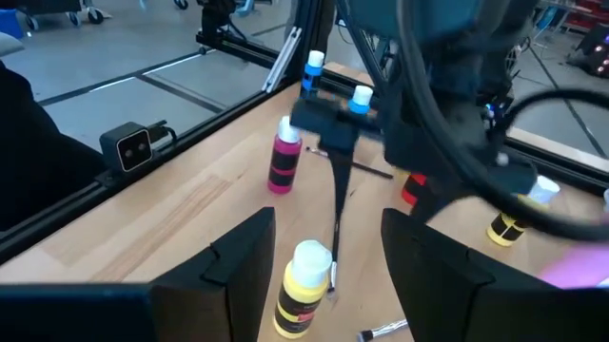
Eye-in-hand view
Q: What distance along the pointing axis separates the jaws from the yellow bottle seen at <305, 275>?
A: 3.1 inches
Q: Would you say the pink black-banded bottle seen at <288, 142> is less than 6 inches from the gripper's fingertips? (yes/no)
A: No
Q: Teleop check: in the wrist view, should I jog up or down to line up with the yellow bottle seen at <305, 275>, and how far?
A: Down 3.5 inches
Q: Measure the sideways offset of the yellow bottle seen at <305, 275> from the jaws.
A: Left 0.3 inches
